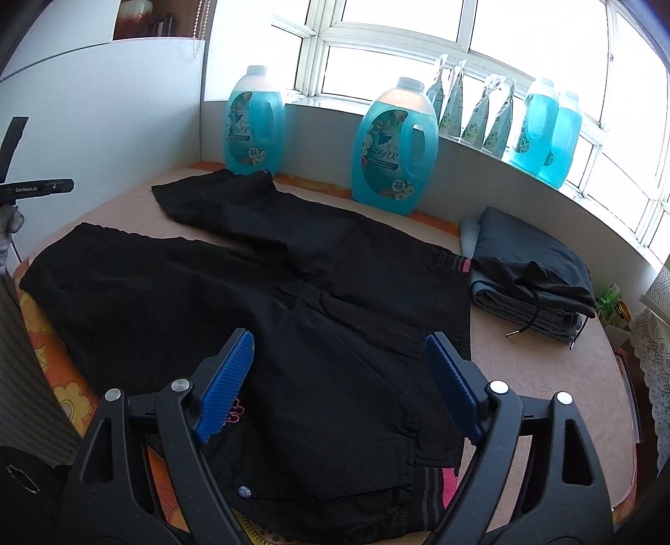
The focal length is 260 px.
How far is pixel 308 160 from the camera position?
2.006 feet

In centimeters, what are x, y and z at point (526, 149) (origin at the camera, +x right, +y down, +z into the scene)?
(50.7, -30.8, 49.3)

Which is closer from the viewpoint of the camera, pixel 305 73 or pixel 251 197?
pixel 251 197

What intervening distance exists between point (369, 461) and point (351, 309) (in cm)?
16.3

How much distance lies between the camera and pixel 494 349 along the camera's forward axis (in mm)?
274

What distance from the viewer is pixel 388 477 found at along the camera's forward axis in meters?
0.13

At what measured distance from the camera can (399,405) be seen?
0.19 metres

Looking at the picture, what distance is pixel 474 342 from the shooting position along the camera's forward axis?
11.02 inches

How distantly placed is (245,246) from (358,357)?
0.712ft

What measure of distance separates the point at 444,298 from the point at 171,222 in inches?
17.76

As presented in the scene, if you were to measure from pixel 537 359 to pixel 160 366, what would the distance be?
0.46m

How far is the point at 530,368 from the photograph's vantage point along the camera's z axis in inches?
9.93

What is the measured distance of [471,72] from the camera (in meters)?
0.89

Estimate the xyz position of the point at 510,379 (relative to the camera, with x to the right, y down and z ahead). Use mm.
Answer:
(212, 139, 238)

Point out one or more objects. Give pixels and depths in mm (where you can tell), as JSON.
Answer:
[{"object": "windowsill", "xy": [452, 138]}, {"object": "tan-covered desk", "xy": [544, 369], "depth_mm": 251}]

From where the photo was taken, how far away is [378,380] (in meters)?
0.21

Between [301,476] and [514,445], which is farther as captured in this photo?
[301,476]

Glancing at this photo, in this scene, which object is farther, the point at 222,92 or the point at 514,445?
the point at 222,92
